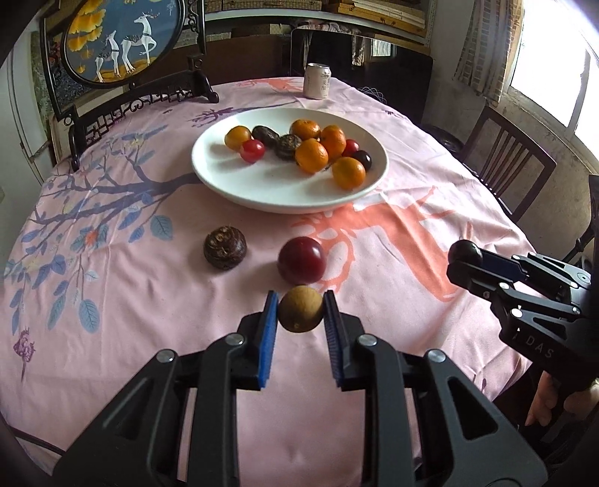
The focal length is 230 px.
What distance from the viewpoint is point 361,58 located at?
200.2 cm

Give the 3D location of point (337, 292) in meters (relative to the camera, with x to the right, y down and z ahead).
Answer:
(0.032, 0.047, 0.191)

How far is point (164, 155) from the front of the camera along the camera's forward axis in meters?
0.302

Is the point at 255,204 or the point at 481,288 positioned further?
the point at 255,204

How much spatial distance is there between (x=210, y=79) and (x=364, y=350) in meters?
1.309

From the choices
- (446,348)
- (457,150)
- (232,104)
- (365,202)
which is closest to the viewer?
(446,348)

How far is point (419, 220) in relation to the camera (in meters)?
0.250

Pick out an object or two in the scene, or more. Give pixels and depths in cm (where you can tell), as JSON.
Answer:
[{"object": "brown wrinkled fruit", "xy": [225, 248], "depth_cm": 18.7}, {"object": "dark stand", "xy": [124, 41]}, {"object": "red plum", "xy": [301, 259], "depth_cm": 17.5}, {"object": "small tan round fruit", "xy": [300, 308], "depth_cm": 10.5}, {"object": "white plate", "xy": [262, 195]}, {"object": "drink can", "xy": [317, 81], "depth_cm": 45.8}]

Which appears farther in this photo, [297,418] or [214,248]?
[214,248]

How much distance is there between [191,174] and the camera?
27.3 cm

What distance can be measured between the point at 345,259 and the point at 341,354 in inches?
5.74

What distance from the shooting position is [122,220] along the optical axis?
22.0 cm

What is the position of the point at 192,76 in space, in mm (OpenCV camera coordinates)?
(-270, -409, 432)

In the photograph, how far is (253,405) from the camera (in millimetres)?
126

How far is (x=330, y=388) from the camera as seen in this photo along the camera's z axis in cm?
13.8

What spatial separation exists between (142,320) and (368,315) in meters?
0.194

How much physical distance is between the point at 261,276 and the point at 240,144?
19.0 cm

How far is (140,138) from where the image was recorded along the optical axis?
13.49 inches
